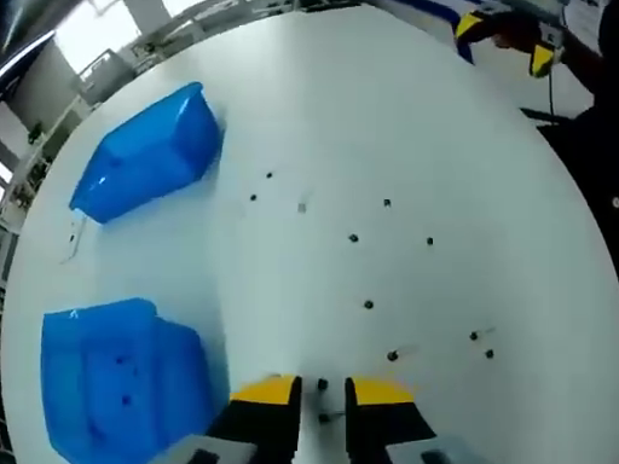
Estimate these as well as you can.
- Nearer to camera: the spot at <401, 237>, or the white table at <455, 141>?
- The spot at <401, 237> is the nearer one.
